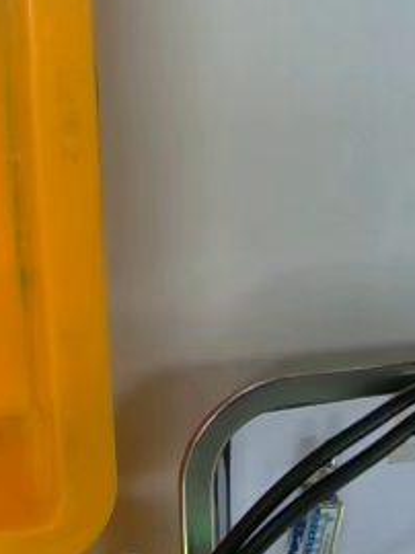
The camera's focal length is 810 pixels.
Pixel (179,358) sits 30 centimeters from the camera.
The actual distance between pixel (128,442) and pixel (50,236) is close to 12 centimeters.
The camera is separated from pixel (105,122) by 27 centimeters.
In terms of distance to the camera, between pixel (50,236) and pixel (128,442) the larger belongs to pixel (128,442).
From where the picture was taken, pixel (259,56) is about 27 centimeters away.
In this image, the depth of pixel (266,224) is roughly 29 centimeters.
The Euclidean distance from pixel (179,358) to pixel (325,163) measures 9 centimeters.
